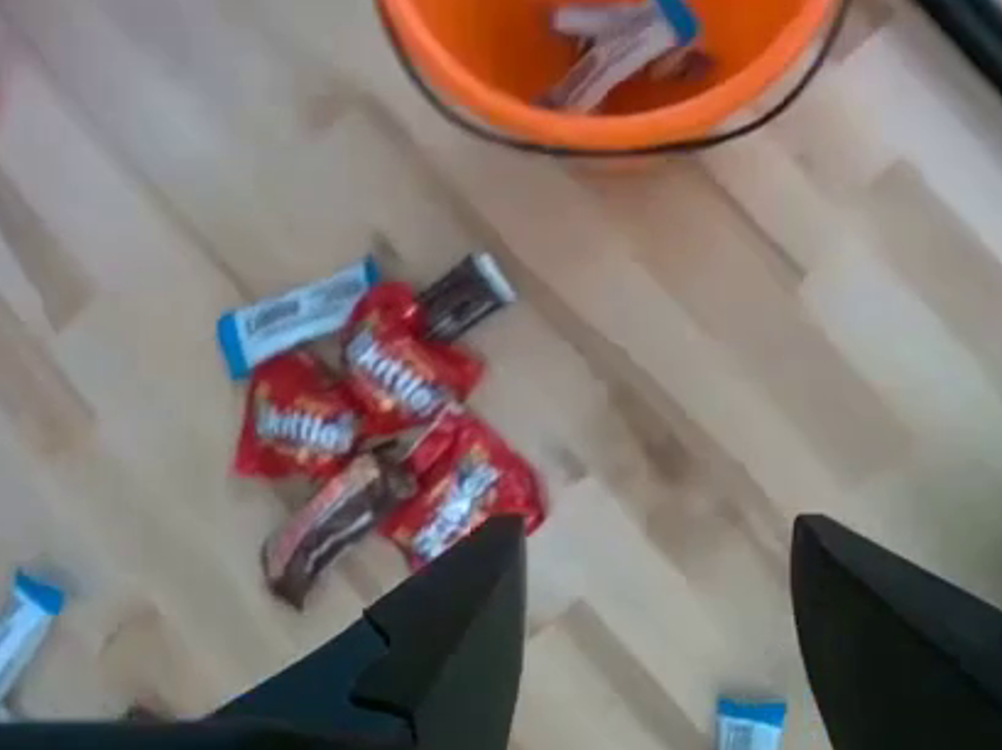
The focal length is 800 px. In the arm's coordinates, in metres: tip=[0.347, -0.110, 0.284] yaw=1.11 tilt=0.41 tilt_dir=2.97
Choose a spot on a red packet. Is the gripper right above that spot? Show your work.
Red packet: at (478, 481)
Where the gripper would land: (698, 482)
Error right in the picture ≈ -0.108 m
Error up in the picture ≈ 0.000 m
Picture right, in the arm's axes = (cos(yaw), sin(yaw)) = (cos(1.11), sin(1.11)) = (0.445, 0.896)
Picture up, in the arm's axes = (-sin(yaw), cos(yaw)) = (-0.896, 0.445)
Move = error right * picture right + error up * picture up = -0.108 * (0.445, 0.896) + 0.000 * (-0.896, 0.445) = (-0.048, -0.097) m
New position = tip + move = (0.347, -0.110) + (-0.048, -0.097) = (0.299, -0.207) m
Distance to move = sqrt((-0.048)^2 + (-0.097)^2) = 0.108 m
Lined up (within 0.02 m)? 0.108 >= 0.02, so no
